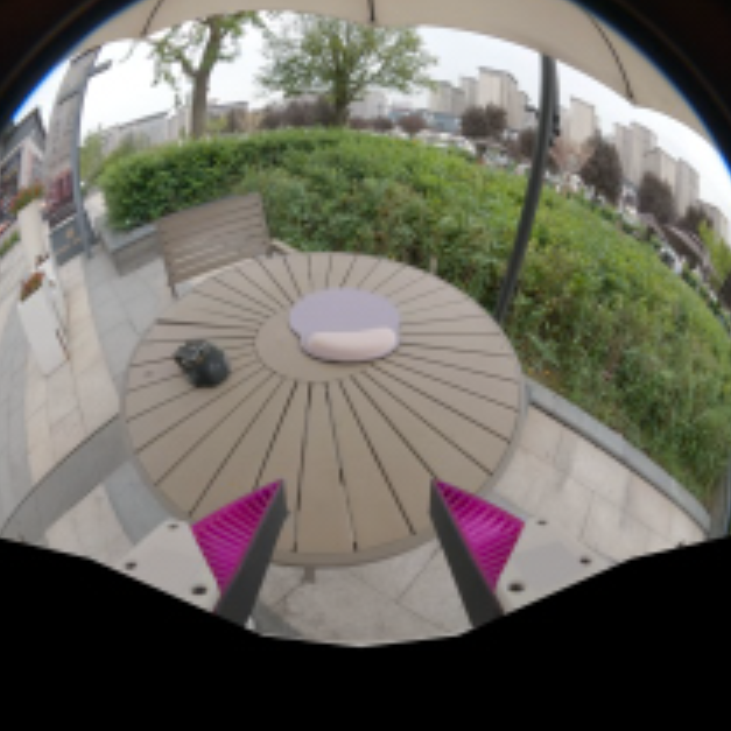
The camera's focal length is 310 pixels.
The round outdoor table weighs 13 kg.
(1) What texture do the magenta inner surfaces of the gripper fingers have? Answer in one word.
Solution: Ridged
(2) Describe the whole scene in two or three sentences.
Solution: A round outdoor table stands on a paved patio under a beige canopy, with a purple and pale pink pad and a small dark object on top. Behind it are a slatted chair and a thick green hedge, with trees and tall buildings in the distance under a pale sky. Two gripper fingers with bright magenta inner surfaces reach in from the bottom.
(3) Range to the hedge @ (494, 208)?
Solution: ~174.2 cm.
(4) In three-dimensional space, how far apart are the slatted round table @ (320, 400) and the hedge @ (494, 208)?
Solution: ~194.1 cm.
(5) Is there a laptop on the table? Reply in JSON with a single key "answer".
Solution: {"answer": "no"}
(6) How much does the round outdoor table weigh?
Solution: The round outdoor table weighs 13 kg.
